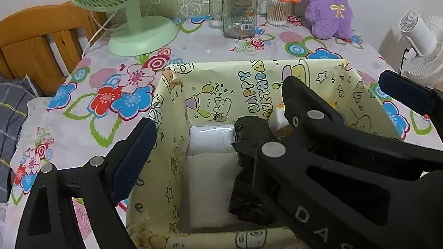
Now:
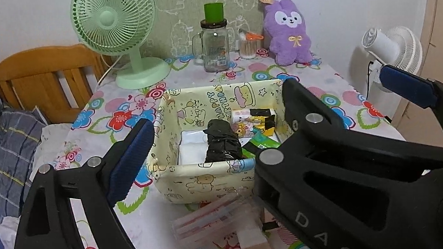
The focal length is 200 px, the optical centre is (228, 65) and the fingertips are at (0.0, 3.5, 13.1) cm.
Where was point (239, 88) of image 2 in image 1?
[291, 68]
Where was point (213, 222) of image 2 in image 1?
out of view
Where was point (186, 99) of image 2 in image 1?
[202, 81]
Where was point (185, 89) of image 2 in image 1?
[202, 65]
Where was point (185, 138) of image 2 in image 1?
[196, 139]
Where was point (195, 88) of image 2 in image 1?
[217, 64]
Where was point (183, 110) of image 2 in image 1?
[196, 98]
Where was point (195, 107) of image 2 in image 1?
[216, 94]
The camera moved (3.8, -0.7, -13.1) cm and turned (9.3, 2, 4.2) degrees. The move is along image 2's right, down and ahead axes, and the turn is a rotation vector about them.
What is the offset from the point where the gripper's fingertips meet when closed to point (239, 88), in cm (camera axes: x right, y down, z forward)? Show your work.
Match in image 1: (291, 68)
Lens distortion: small
Without the rotation = (291, 68) rotated by (-9.3, -2, -4.2) degrees = (285, 96)
Parallax in x = 285 - 239 = 46 px
Pixels from centre = 285 - 228 = 57 px
Depth = (focal length * move right - pixels from centre * move ahead) / parallax = (200 * 3.8 - 57 * (-13.1)) / 46 = (760 - (-746.7)) / 46 = 1506.7 / 46 = 32.8 cm
Right of the camera = (x - centre x) * depth / focal length = (239 - 228) * 32.8 / 200 = 1.8 cm
Down from the camera = (y - centre y) * depth / focal length = (88 - 65) * 32.8 / 200 = 3.8 cm
Offset = (right, down, depth) - fingertips = (1.8, 3.8, 32.8) - (0.0, 3.5, 13.1) = (1.8, 0.3, 19.7) cm
If I closed now, would that point be between the fingertips? no
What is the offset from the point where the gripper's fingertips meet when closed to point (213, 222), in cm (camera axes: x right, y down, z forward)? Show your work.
Match in image 1: out of view, so can't triangulate
Depth ~ 17.6 cm
Right of the camera ~ -1.7 cm
Down from the camera ~ 17.9 cm
Offset = (right, down, depth) - fingertips = (-1.7, 17.9, 17.6) - (0.0, 3.5, 13.1) = (-1.7, 14.4, 4.5) cm
If I closed now, would that point be between the fingertips? no
